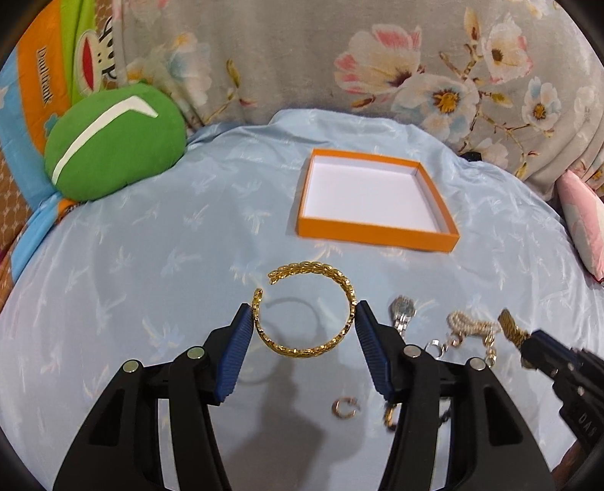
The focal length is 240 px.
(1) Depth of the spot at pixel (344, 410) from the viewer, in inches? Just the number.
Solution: 5.6
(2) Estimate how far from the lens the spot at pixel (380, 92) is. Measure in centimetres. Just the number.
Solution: 40.5
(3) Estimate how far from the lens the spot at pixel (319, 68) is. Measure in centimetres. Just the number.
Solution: 37.9
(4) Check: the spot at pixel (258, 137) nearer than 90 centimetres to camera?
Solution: Yes.
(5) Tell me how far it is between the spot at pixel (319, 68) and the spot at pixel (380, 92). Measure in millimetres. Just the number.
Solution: 138
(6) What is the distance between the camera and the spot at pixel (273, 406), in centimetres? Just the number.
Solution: 14.3
